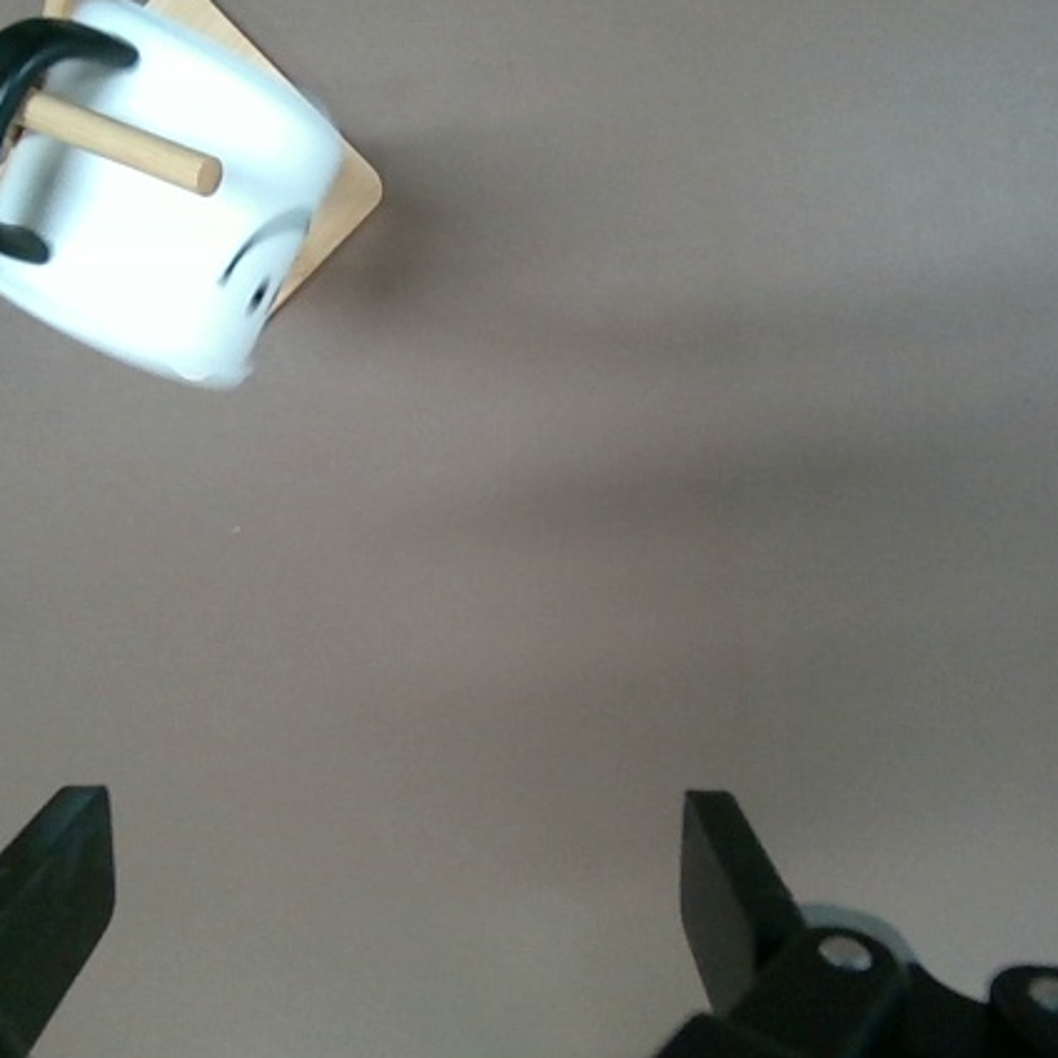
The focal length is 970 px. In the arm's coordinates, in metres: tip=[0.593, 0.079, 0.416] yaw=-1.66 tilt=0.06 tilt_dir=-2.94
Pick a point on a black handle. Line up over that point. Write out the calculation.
Black handle: pixel (33, 43)
Spot straight below the gripper: (429, 476)
Offset right in the picture ≈ -0.086 m
Offset up in the picture ≈ 0.157 m
Picture right, in the arm's axes = (cos(yaw), sin(yaw)) = (cos(-1.66), sin(-1.66)) = (-0.089, -0.996)
Picture up, in the arm's axes = (-sin(yaw), cos(yaw)) = (0.996, -0.089)
Move = offset right * picture right + offset up * picture up = -0.086 * (-0.089, -0.996) + 0.157 * (0.996, -0.089) = (0.164, 0.072) m
New position = tip + move = (0.593, 0.079) + (0.164, 0.072) = (0.757, 0.151) m
Distance to move = sqrt(0.164^2 + 0.072^2) = 0.179 m
Lined up before the move (within 0.02 m)? 0.179 >= 0.02, so no
